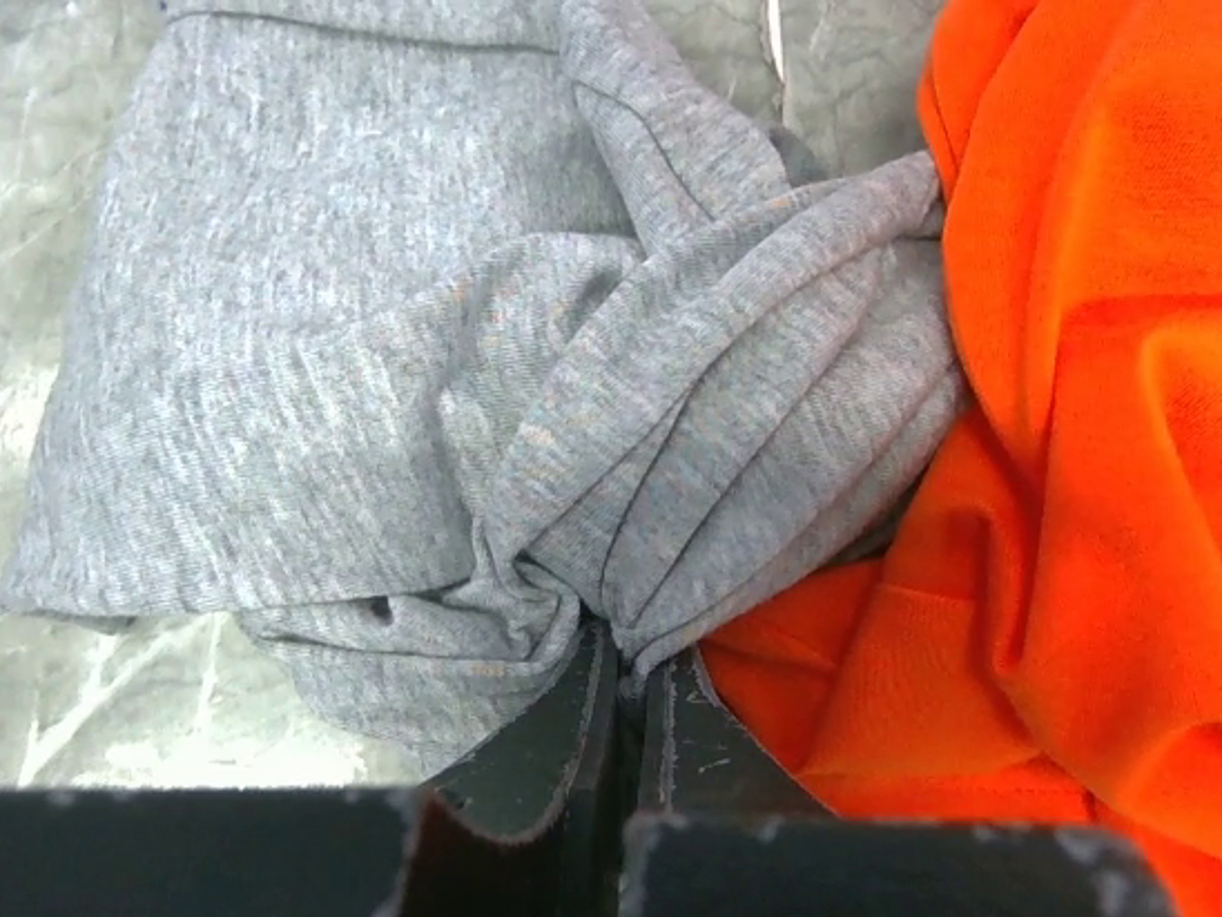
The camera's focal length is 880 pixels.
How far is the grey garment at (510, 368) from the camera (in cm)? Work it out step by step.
True size ≈ 14.1 cm
Edges: (87, 260), (917, 472)
Size in pixels = √((917 - 87)² + (472 - 260)²) = 857 px
Depth = focal length × true size / size in pixels = 880 × 14.1 / 857 = 14.5 cm
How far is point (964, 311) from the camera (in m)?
0.133
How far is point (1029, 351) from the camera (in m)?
0.127
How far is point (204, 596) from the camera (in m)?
0.133
